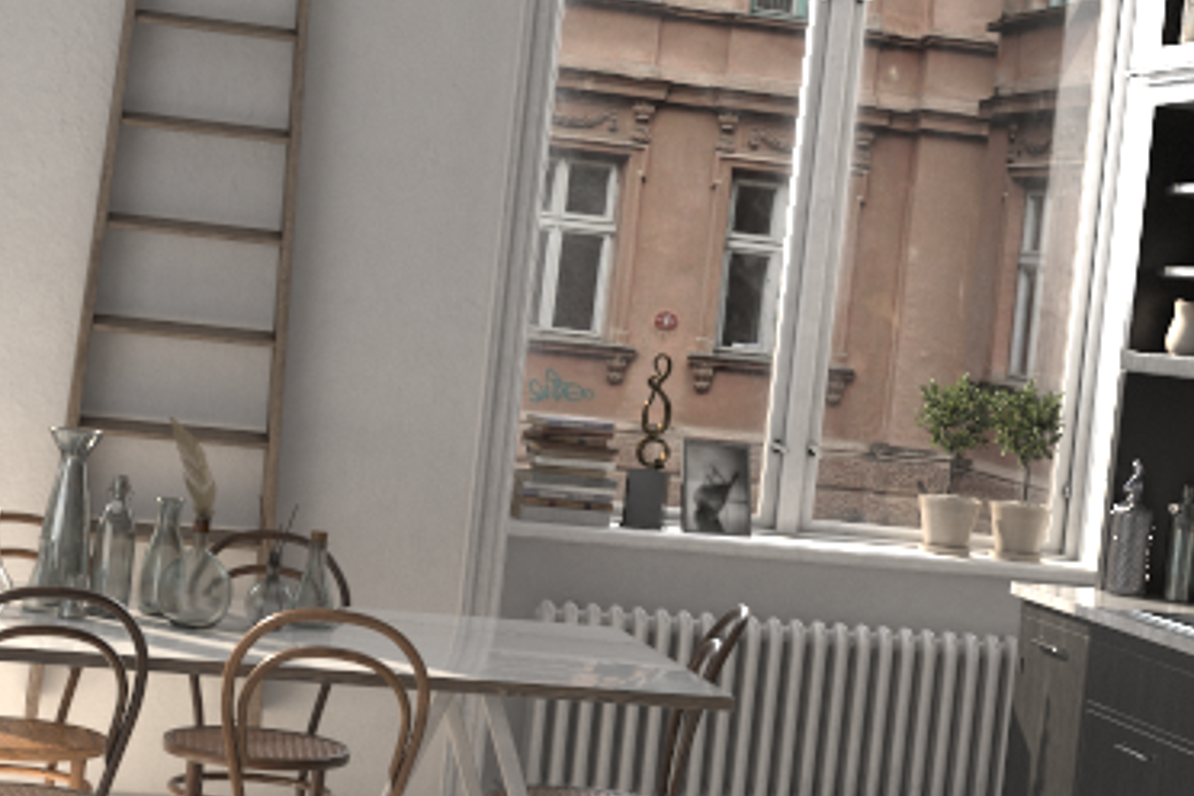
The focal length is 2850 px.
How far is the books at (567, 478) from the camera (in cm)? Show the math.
Edges: (516, 481), (619, 481)
Real size ≈ 28.3 cm
Apparent size = 619 - 516 = 103 px
Depth = focal length · real size / apparent size = 2850 · 28.3 / 103 = 783.1 cm
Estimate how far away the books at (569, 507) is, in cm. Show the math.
Edges: (512, 509), (614, 509)
Real size ≈ 27.8 cm
Apparent size = 614 - 512 = 102 px
Depth = focal length · real size / apparent size = 2850 · 27.8 / 102 = 776.8 cm
